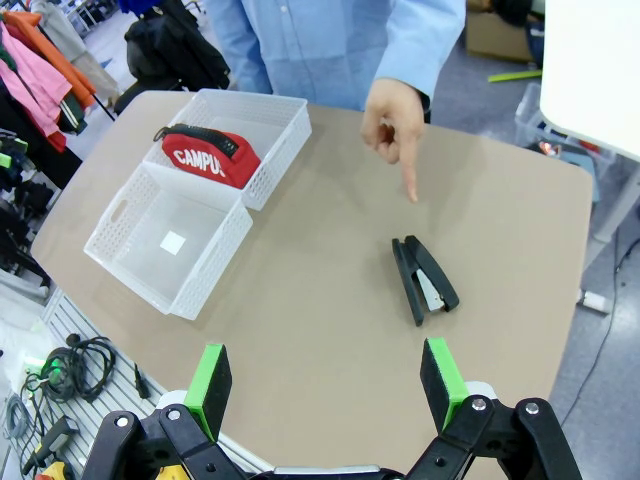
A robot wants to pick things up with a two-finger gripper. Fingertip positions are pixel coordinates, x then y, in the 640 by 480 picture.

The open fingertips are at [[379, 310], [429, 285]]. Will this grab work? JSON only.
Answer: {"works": false, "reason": "finger_hits_object"}

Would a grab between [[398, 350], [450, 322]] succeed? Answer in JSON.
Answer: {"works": false, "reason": "misses"}

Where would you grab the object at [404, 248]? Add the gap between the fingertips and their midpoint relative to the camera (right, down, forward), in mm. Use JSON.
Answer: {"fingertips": [[397, 288], [447, 270]], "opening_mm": 73, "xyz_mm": [137, 45, 475]}

